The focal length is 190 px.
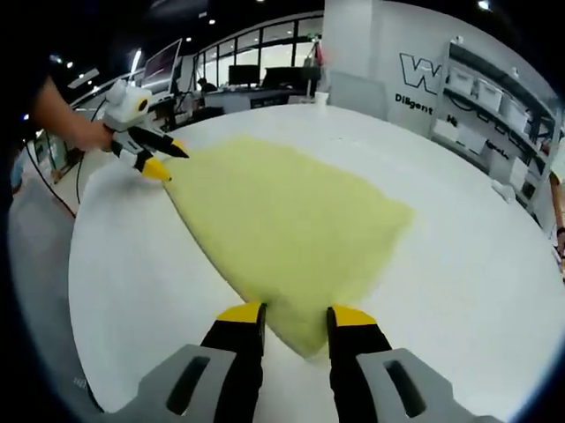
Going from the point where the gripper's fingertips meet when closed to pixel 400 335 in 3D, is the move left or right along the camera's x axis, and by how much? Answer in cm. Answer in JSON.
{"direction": "right", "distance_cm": 7.0}

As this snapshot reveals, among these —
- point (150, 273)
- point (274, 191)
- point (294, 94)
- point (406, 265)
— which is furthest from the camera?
point (294, 94)

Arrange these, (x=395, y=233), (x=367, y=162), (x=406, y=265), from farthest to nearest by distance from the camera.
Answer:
(x=367, y=162)
(x=395, y=233)
(x=406, y=265)

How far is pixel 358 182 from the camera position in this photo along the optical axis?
0.829ft

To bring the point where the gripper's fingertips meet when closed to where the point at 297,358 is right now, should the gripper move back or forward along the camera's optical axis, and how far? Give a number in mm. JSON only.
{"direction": "back", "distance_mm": 32}

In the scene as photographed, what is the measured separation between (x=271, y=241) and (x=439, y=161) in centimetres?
57.1

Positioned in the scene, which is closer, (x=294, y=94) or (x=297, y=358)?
(x=297, y=358)

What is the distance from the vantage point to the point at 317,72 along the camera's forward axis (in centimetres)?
190.1

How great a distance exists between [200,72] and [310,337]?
654.1cm

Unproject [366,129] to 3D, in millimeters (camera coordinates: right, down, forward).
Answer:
(243, -299, 534)

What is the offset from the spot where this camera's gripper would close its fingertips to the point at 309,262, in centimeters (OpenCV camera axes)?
(0.1, -2.2, 1.7)

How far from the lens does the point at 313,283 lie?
5.16 inches

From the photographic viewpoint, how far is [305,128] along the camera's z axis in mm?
465

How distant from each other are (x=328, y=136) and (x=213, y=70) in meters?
5.967

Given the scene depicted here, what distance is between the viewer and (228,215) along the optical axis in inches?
7.41

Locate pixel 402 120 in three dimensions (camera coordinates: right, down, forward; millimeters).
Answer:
(1419, -1307, 1882)

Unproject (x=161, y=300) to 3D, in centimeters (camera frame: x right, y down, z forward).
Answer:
(-10.7, 6.5, 11.3)

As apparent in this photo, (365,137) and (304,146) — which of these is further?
(365,137)

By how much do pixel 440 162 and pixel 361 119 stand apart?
0.401 meters

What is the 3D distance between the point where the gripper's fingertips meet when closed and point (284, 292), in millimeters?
18

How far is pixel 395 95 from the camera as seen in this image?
175.2cm

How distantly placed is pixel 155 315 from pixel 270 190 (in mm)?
181

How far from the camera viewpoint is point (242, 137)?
0.382 metres

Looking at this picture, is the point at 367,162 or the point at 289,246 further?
the point at 367,162

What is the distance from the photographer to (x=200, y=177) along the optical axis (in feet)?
0.799

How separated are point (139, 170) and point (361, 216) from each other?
307 mm

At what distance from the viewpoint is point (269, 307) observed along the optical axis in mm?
117
